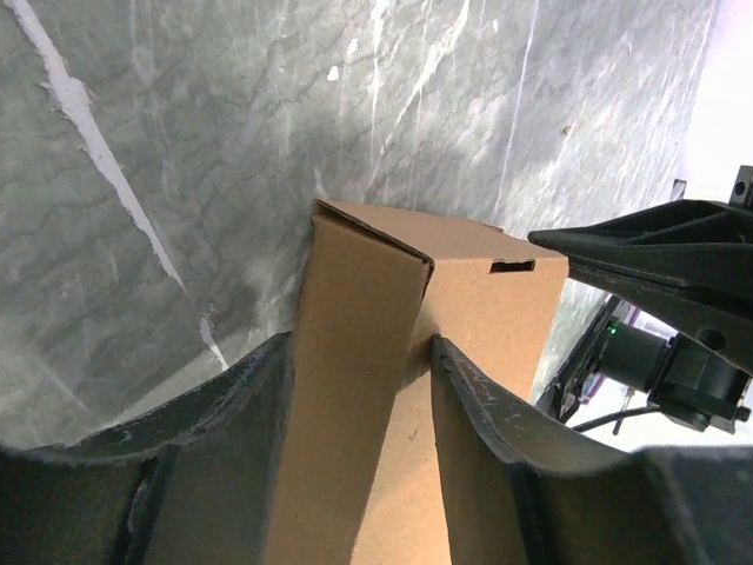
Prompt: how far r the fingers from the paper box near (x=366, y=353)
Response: 0.3 cm

